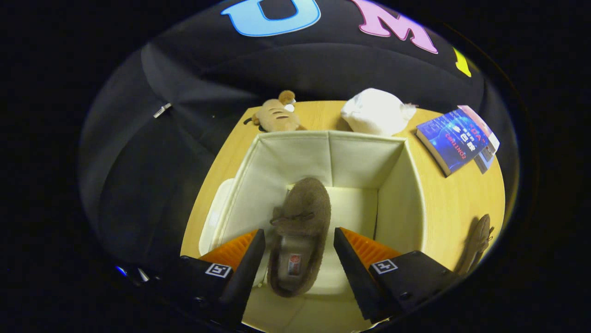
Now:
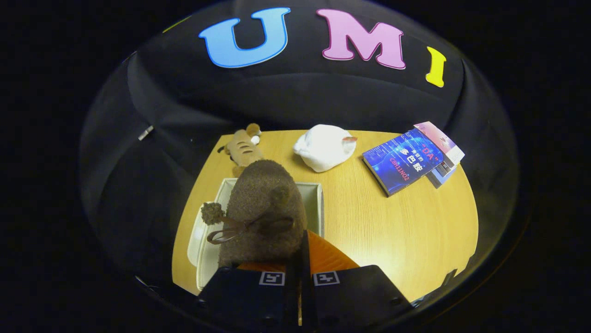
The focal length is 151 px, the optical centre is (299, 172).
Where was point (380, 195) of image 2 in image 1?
[439, 175]
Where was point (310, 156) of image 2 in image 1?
[365, 119]
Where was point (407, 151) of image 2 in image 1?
[459, 129]
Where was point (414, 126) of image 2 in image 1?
[458, 107]
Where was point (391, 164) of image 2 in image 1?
[447, 140]
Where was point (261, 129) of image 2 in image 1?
[295, 98]
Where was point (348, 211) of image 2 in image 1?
hidden
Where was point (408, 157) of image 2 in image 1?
[461, 134]
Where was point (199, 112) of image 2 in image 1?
[222, 86]
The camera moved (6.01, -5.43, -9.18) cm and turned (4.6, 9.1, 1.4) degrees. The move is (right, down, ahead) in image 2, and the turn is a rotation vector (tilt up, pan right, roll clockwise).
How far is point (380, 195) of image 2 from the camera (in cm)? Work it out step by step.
Same point in image 1: (439, 175)
Lens distortion: too large to triangulate
Estimated depth: about 38.8 cm
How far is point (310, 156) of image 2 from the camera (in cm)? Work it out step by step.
Same point in image 1: (365, 119)
Lens distortion: too large to triangulate
Estimated depth: about 39.8 cm
